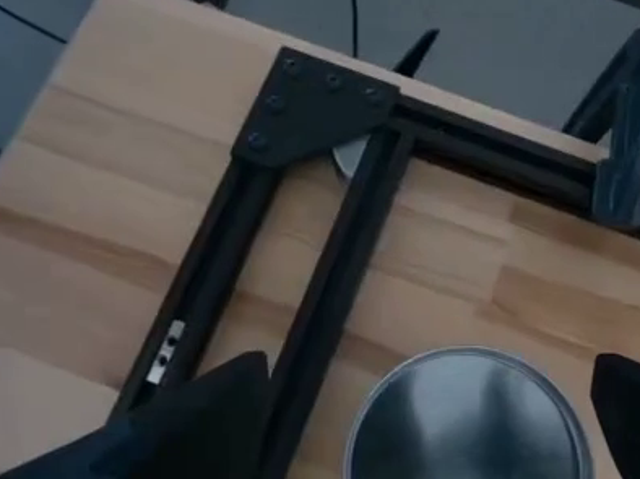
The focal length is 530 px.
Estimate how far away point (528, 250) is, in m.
0.248
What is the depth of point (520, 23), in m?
1.219
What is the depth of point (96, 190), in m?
0.237
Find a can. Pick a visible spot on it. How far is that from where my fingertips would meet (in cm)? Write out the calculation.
Where the fingertips would meet: at (440, 380), depth ≈ 11.0 cm
Can: at (470, 473), depth ≈ 13.8 cm
Forward = object depth - fingertip depth = 13.8 - 11.0 = 2.8 cm
Right of the fingertips ≈ 1.1 cm
Down from the fingertips ≈ 2.9 cm
Straight-line distance = √(forward² + right² + down²) = √(2.8² + 1.1² + 2.9²) = 4.2 cm
